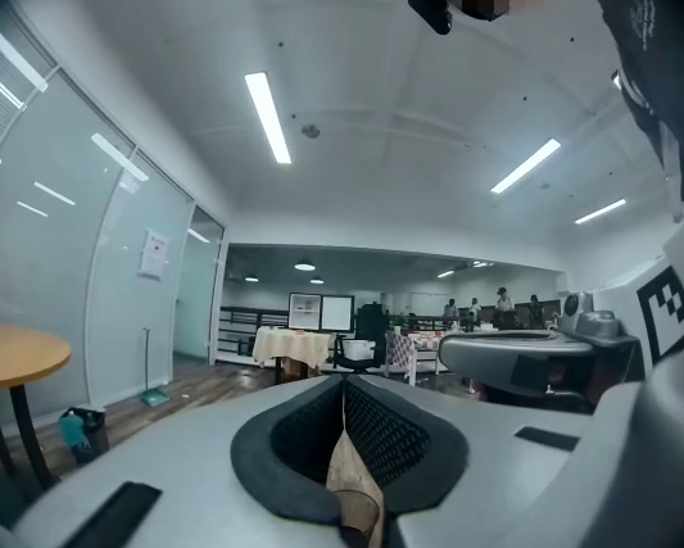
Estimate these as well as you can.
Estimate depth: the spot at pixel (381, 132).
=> It's 250.2 centimetres away.
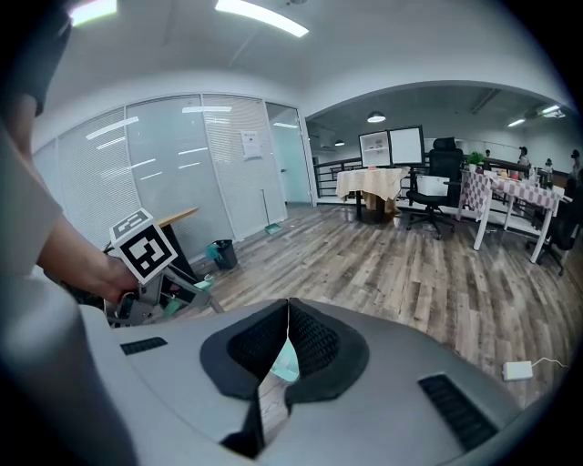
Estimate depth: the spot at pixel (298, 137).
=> It's 273.3 centimetres away.
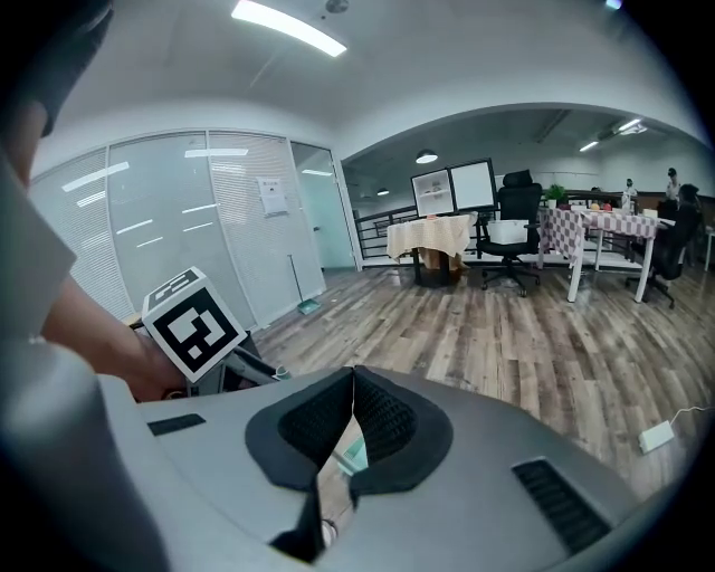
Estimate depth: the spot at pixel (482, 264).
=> It's 203.5 centimetres away.
